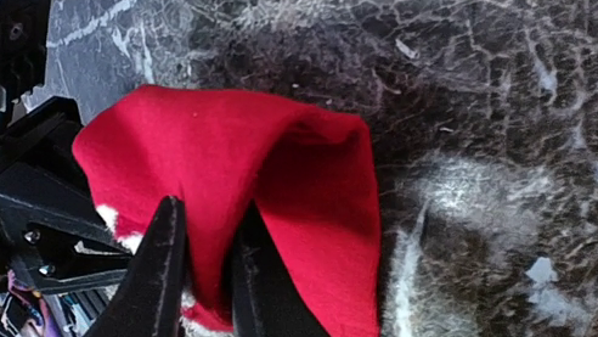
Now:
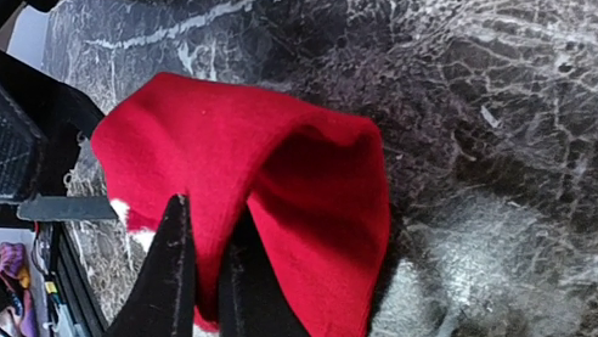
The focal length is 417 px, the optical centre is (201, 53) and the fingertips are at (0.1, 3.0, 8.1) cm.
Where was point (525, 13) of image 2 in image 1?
out of view
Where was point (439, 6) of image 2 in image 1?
out of view
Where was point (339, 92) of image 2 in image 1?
[261, 49]
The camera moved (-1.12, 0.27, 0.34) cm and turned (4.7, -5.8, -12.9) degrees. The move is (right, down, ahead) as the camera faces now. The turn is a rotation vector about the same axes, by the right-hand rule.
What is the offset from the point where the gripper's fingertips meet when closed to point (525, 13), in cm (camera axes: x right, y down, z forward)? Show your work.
Match in image 1: out of view, so can't triangulate
Estimated depth ≈ 6.9 cm
Right of the camera ≈ 6.8 cm
Down from the camera ≈ -0.8 cm
From the fingertips = (right, down, depth) - fingertips = (6.8, -0.8, 6.9) - (0.1, 3.0, 8.1) = (6.7, -3.8, -1.2) cm
Between the fingers? no
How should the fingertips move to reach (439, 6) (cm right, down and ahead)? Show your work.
Match in image 1: out of view, so can't triangulate
Estimated depth ≈ 8.8 cm
Right of the camera ≈ 5.7 cm
Down from the camera ≈ -1.1 cm
From the fingertips = (right, down, depth) - fingertips = (5.7, -1.1, 8.8) - (0.1, 3.0, 8.1) = (5.6, -4.1, 0.7) cm
Between the fingers? no
